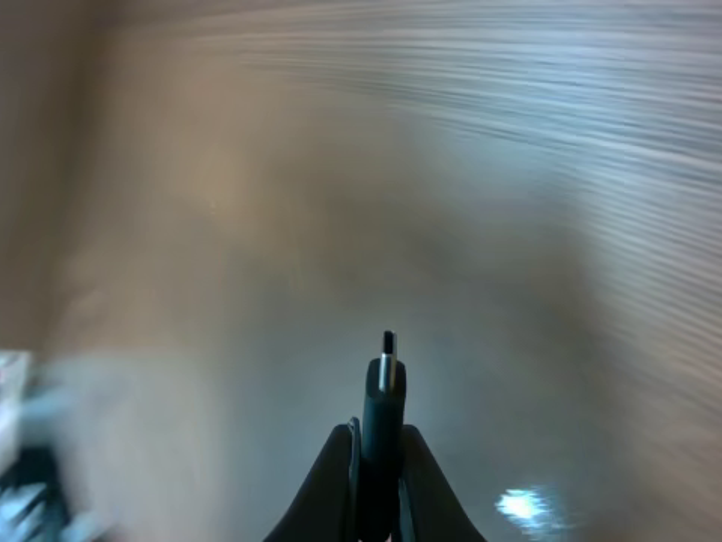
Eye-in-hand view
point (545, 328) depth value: 0.144 m
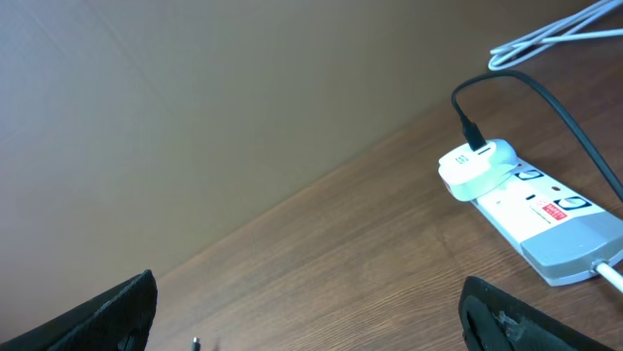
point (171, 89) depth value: 0.564 m
